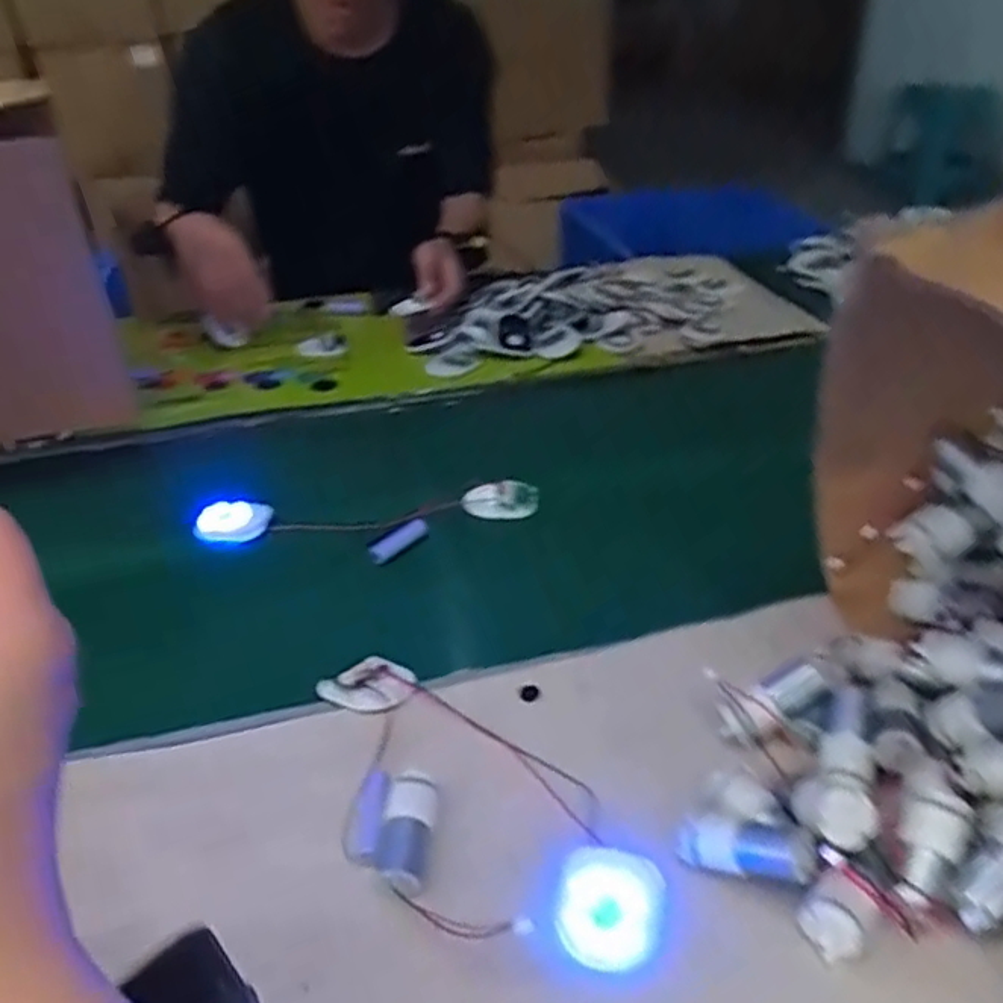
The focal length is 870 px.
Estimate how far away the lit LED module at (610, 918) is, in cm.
41.7
